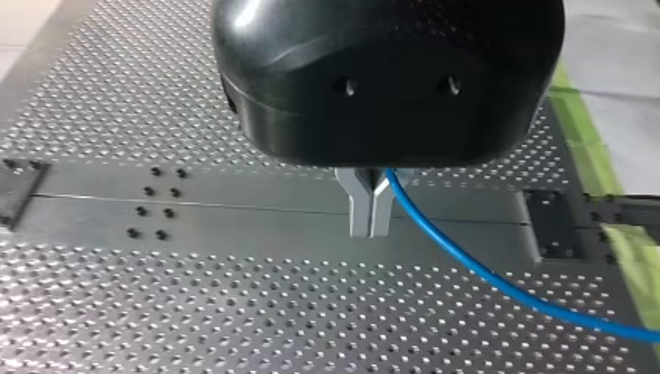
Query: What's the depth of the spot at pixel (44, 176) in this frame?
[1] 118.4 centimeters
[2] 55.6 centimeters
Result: [2]
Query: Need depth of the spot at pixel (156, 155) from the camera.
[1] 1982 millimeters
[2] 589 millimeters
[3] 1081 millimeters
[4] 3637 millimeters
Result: [2]
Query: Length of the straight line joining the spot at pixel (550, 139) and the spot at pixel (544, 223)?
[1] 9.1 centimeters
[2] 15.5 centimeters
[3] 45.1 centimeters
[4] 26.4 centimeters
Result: [2]
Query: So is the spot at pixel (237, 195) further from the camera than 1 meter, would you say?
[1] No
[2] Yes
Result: [1]
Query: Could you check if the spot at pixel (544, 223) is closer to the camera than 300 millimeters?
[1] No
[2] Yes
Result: [1]
